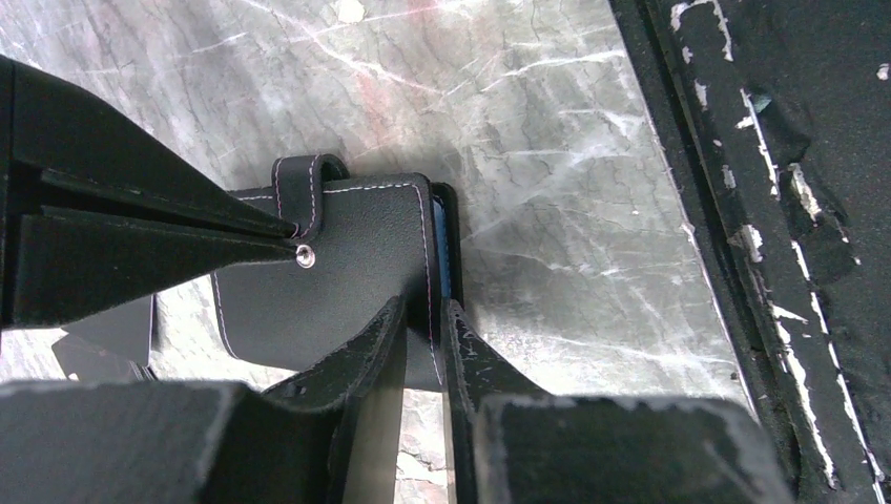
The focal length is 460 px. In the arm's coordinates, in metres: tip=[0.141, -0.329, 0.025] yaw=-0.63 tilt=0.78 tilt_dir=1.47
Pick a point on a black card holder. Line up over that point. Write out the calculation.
Black card holder: at (295, 309)
Where the gripper would land: (445, 295)
Gap right in the image ≈ -0.054 m
Gap up in the image ≈ -0.009 m
Image right, in the arm's axes = (cos(yaw), sin(yaw)) = (cos(-0.63), sin(-0.63)) = (0.808, -0.589)
Image up, in the arm's axes = (-sin(yaw), cos(yaw)) = (0.589, 0.808)
Move = gap right × image right + gap up × image up = -0.054 × (0.808, -0.589) + (-0.009) × (0.589, 0.808) = (-0.049, 0.025) m
Goal = tip + move = (0.141, -0.329) + (-0.049, 0.025) = (0.092, -0.304) m
Length of the move = √((-0.049)² + 0.025²) = 0.055 m
Already lined up (within 0.02 m)? 0.055 ≥ 0.02, so no
